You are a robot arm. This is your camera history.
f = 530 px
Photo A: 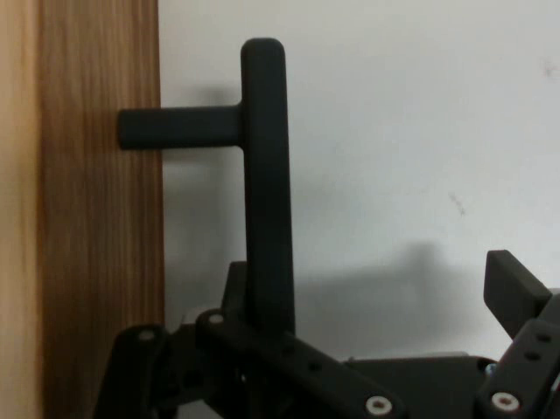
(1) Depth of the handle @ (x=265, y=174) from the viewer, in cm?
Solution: 15.6 centimetres
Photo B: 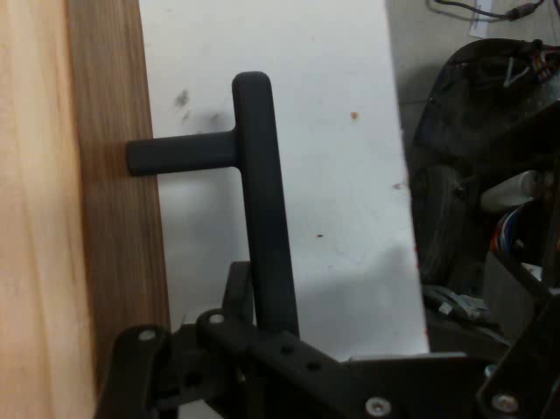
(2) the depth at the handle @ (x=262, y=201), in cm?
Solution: 16.0 centimetres
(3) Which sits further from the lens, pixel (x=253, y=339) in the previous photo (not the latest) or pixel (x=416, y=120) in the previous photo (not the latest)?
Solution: Pixel (x=416, y=120) in the previous photo (not the latest)
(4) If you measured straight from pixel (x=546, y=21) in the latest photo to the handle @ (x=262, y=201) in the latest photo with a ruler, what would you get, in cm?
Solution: 115.0 centimetres
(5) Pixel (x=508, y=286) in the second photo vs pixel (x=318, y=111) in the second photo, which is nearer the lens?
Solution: Pixel (x=508, y=286) in the second photo
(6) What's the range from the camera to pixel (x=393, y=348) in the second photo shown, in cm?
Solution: 24.1 centimetres
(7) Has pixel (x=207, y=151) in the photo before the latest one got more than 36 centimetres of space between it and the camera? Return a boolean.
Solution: False
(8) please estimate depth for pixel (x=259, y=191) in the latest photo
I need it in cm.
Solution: 16.1 centimetres
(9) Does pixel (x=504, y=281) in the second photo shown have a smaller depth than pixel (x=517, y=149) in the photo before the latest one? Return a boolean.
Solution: True
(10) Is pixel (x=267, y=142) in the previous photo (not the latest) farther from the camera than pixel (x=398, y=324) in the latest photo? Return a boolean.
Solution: False
